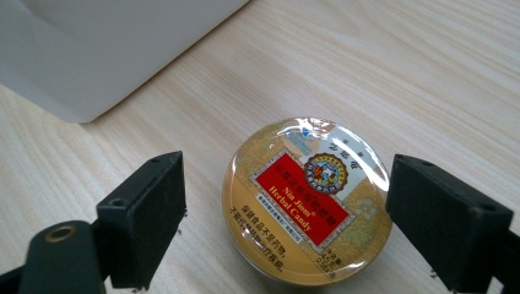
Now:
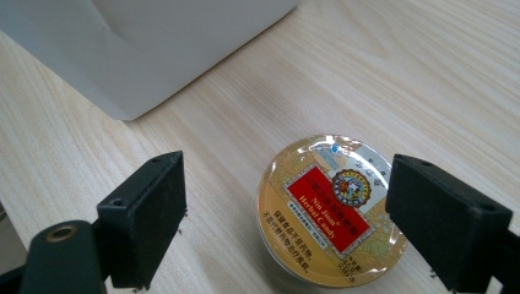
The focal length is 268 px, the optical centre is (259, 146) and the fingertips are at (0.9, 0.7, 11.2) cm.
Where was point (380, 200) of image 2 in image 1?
[359, 184]
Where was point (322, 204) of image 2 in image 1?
[295, 193]
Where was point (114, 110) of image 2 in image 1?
[68, 114]
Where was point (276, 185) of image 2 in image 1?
[243, 177]
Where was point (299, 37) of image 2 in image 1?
[266, 22]
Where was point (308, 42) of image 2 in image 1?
[275, 26]
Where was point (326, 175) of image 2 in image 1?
[298, 162]
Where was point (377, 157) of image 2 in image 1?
[352, 138]
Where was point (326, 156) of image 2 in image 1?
[297, 141]
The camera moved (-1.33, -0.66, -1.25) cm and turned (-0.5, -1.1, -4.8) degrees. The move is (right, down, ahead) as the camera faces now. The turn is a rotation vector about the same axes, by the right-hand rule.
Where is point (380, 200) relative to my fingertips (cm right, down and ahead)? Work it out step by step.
In image 1: (359, 184)
Lens distortion: small
Without the rotation = (359, 184) rotated by (0.5, 1.1, 4.8) degrees = (361, 190)
Disparity in x = 361 - 380 = -19 px
Pixels from centre = 361 - 259 = 102 px
Depth = (focal length × move right - pixels from centre × move ahead) / disparity = (268 × (-1.33) - 102 × (-1.25)) / (-19) = (-356.44 - (-127.5)) / (-19) = -228.94 / (-19) = 12.0 cm
Right of the camera = (x - centre x) × depth / focal length = (380 - 259) × 12.0 / 268 = 5.4 cm
Down from the camera = (y - centre y) × depth / focal length = (200 - 146) × 12.0 / 268 = 2.4 cm
Offset = (right, down, depth) - fingertips = (5.4, 2.4, 12.0) - (0.9, 0.7, 11.2) = (4.5, 1.7, 0.8) cm
Between the fingers? no
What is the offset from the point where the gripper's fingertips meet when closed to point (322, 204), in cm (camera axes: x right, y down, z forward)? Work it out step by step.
In image 1: (295, 193)
Lens distortion: small
Without the rotation = (295, 193) rotated by (0.5, 1.1, 4.8) degrees = (296, 194)
Disparity in x = 296 - 322 = -26 px
Pixels from centre = 296 - 259 = 37 px
Depth = (focal length × move right - pixels from centre × move ahead) / disparity = (268 × (-1.33) - 37 × (-1.25)) / (-26) = (-356.44 - (-46.25)) / (-26) = -310.19 / (-26) = 11.9 cm
Right of the camera = (x - centre x) × depth / focal length = (322 - 259) × 11.9 / 268 = 2.8 cm
Down from the camera = (y - centre y) × depth / focal length = (204 - 146) × 11.9 / 268 = 2.6 cm
Offset = (right, down, depth) - fingertips = (2.8, 2.6, 11.9) - (0.9, 0.7, 11.2) = (1.9, 1.9, 0.7) cm
Between the fingers? no
